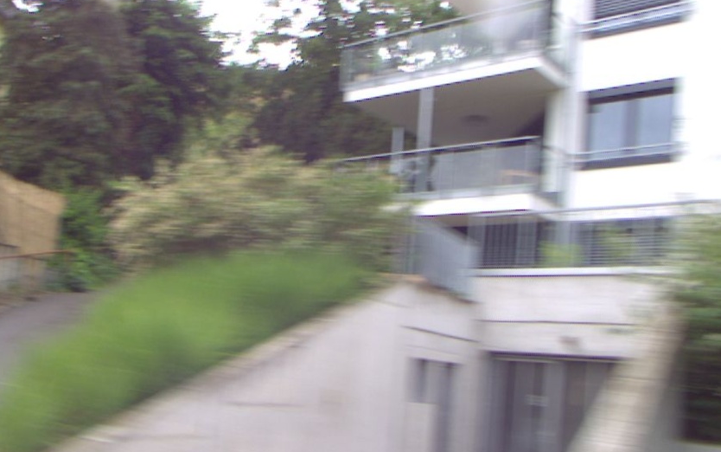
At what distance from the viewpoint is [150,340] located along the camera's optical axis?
23.9 feet

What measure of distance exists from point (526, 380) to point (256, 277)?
19.7 feet

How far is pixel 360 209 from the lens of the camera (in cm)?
1158

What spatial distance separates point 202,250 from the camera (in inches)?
487

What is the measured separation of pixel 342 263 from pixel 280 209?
3.63 feet

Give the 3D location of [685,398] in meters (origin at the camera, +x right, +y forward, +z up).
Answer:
(3.19, 8.60, -1.65)

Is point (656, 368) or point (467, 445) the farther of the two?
point (467, 445)

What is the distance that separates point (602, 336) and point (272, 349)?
628 centimetres

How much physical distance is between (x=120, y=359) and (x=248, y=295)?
237 centimetres

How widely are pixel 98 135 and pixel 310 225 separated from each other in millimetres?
11489

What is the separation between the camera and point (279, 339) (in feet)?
30.9

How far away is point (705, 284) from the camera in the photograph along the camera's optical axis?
29.0 ft

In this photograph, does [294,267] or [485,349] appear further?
[485,349]

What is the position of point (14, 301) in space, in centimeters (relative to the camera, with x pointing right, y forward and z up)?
(-678, 1613, -139)

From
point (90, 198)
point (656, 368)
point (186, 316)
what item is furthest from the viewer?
point (90, 198)

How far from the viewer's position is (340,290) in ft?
33.7

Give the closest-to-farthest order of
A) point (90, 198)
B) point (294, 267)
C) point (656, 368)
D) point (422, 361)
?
point (656, 368)
point (294, 267)
point (422, 361)
point (90, 198)

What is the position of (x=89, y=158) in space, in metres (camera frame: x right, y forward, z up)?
(-6.71, 20.96, 1.59)

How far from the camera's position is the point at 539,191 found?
62.1 ft

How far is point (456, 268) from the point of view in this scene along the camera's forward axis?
44.8 ft

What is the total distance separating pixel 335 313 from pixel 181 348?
9.37 ft

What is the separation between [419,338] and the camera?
11971 mm
